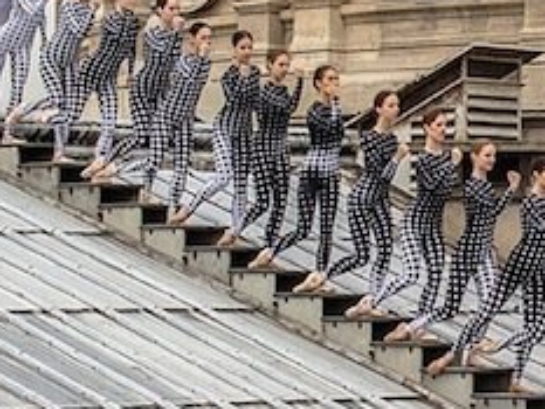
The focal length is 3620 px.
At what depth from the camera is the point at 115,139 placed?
27403mm

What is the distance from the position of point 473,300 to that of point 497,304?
2470 mm

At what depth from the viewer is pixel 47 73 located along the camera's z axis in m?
28.0

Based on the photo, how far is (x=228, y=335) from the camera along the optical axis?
24.2m

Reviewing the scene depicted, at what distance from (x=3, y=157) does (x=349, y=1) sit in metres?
9.12

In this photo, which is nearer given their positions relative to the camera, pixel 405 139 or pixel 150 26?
pixel 150 26

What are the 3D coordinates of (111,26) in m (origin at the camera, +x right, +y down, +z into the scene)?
(-1.23, -1.35, 27.63)

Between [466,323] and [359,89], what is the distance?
9429mm

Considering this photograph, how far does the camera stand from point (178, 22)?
89.4 feet

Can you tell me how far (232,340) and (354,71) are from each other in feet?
37.3

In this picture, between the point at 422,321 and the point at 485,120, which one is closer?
the point at 422,321

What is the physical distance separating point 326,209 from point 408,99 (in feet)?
19.1

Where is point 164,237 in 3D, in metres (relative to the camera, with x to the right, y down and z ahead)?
(-0.77, 0.23, 26.01)

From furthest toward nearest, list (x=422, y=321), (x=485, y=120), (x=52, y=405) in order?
(x=485, y=120) > (x=422, y=321) > (x=52, y=405)

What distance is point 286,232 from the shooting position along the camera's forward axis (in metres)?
26.7

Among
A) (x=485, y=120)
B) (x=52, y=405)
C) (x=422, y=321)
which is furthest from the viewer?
(x=485, y=120)

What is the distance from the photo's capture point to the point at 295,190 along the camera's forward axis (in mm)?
28257

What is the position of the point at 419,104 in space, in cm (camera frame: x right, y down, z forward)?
(130, -89, 3196)

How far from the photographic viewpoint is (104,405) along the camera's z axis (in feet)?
70.5

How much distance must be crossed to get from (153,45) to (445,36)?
7.70 metres

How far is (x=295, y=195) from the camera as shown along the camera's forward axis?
28084mm

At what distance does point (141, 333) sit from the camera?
2349 cm

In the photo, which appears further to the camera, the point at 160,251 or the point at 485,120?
the point at 485,120
